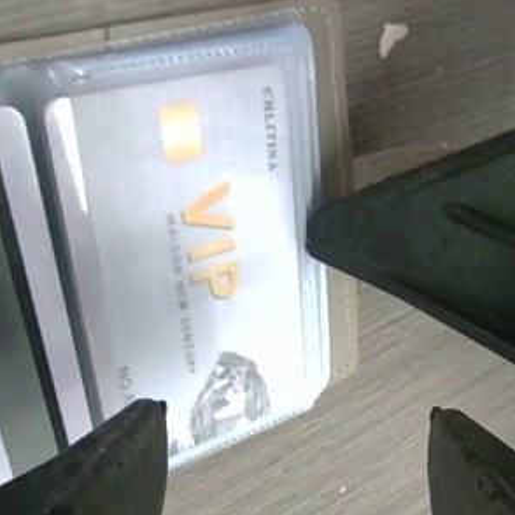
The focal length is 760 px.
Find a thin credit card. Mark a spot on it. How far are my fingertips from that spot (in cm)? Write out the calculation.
Where the fingertips would meet: at (293, 418), depth: about 14.9 cm
Thin credit card: at (174, 156), depth: about 15.8 cm
Forward = object depth - fingertip depth = 15.8 - 14.9 = 0.9 cm
Right of the fingertips: about -2.5 cm
Down from the fingertips: about -5.3 cm
Distance = sqrt(forward^2 + right^2 + down^2) = sqrt(0.9^2 + (-2.5)^2 + (-5.3)^2) = 5.9 cm
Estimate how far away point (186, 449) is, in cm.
18.5
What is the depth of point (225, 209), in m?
0.169
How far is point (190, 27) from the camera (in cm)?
16.0
